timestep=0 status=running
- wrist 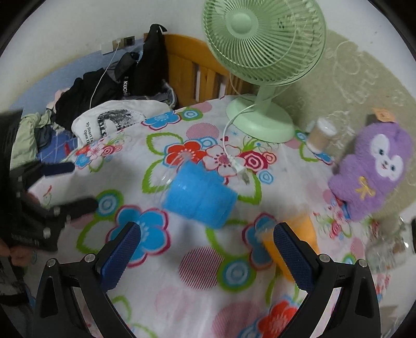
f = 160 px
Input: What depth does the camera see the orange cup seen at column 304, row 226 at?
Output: approximately 14.1 centimetres
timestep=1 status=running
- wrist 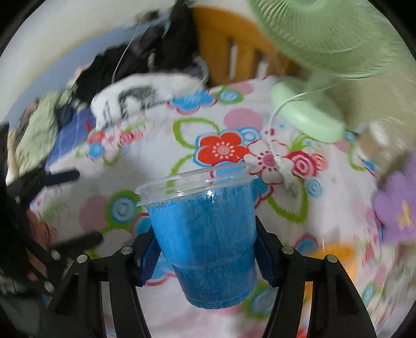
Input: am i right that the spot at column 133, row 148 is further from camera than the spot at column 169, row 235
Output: yes
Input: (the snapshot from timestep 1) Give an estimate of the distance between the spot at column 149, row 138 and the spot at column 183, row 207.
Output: approximately 18.5 centimetres
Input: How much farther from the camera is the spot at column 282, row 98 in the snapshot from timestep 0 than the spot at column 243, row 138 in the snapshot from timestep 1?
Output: 14.4 centimetres
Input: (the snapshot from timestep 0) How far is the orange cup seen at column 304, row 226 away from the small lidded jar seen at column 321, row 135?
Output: approximately 24.7 centimetres
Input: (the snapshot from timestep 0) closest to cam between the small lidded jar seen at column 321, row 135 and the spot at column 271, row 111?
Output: the small lidded jar seen at column 321, row 135
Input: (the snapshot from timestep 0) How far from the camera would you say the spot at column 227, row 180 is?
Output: approximately 24.6 centimetres
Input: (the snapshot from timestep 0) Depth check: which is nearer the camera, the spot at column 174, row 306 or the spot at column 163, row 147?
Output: the spot at column 174, row 306
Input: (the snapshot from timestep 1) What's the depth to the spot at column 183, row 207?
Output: approximately 7.1 centimetres
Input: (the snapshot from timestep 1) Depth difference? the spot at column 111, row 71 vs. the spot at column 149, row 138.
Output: approximately 38.7 centimetres
